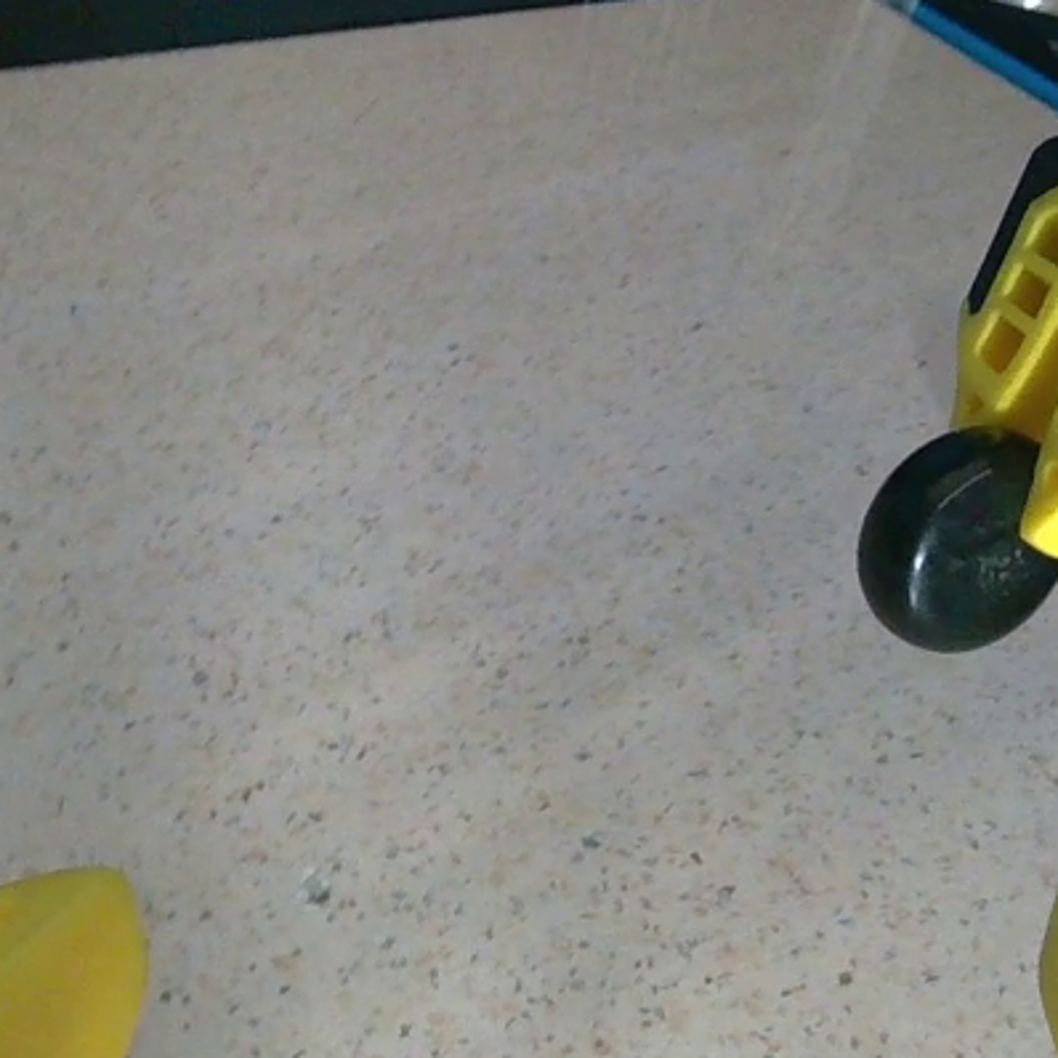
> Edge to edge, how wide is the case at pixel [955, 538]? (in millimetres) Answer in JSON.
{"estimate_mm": 32}
